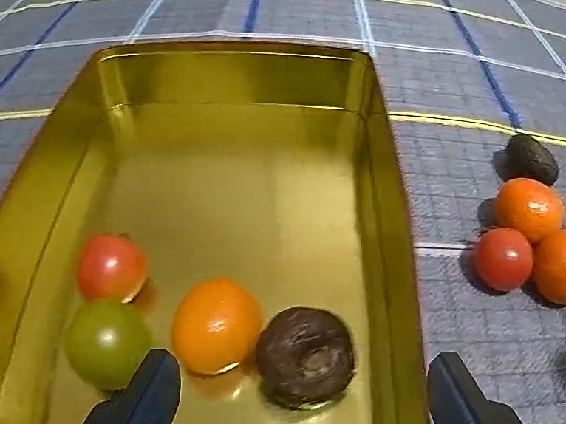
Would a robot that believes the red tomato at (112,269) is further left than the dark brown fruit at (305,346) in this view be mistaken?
no
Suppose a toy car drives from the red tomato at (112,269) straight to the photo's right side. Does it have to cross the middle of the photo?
yes
